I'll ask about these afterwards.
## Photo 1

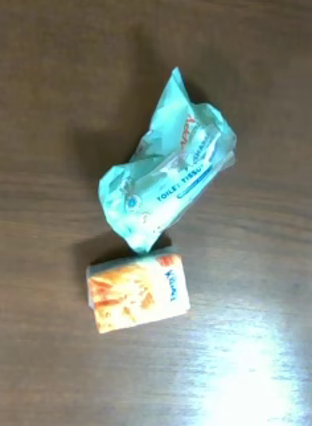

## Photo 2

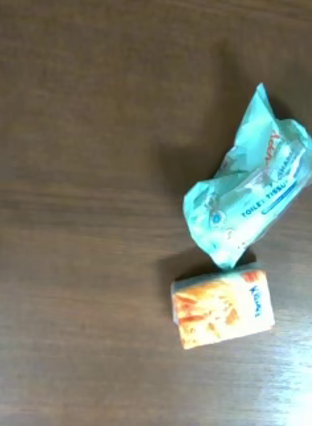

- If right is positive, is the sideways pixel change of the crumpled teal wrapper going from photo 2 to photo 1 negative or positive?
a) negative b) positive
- a
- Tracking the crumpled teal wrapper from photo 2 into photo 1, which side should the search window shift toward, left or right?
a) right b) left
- b
